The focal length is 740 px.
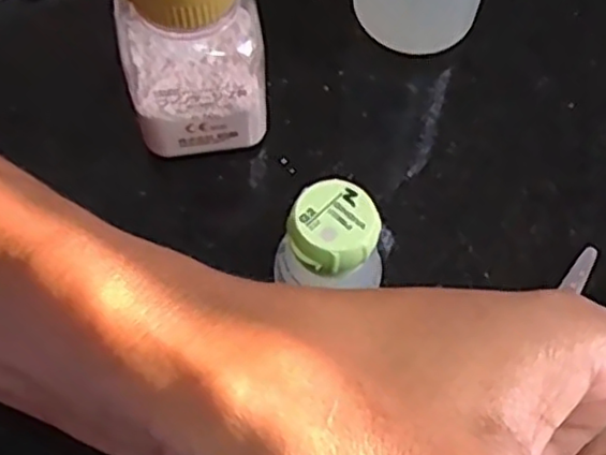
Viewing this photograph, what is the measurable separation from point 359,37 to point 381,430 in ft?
0.652

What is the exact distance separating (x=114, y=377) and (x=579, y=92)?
0.215 meters

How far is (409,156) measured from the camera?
0.265 metres

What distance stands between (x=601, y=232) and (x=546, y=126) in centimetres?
4.6

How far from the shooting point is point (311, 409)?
0.411ft

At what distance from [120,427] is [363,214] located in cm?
8.7

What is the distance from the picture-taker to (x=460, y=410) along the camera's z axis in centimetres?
13.0

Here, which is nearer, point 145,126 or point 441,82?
point 145,126

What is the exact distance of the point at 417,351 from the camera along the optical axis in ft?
0.450

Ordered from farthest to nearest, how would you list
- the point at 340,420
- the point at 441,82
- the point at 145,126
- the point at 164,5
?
the point at 441,82, the point at 145,126, the point at 164,5, the point at 340,420

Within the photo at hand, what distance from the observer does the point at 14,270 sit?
15.6 centimetres

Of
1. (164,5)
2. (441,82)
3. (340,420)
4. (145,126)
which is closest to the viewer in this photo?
(340,420)

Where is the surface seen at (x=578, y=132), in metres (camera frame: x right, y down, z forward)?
(0.104, -0.035, 0.274)

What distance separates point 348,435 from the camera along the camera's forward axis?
122 millimetres

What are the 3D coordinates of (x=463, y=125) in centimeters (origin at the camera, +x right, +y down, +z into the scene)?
(6.0, -3.7, 27.3)

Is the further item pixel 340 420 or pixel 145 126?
pixel 145 126

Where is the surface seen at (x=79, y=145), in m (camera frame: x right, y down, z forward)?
(-0.077, -0.028, 0.272)

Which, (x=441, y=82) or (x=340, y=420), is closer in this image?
(x=340, y=420)

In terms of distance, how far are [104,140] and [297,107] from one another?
68 mm

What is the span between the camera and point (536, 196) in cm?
26.0

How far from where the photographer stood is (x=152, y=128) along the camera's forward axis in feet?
0.807

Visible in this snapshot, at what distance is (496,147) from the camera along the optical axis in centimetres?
26.8
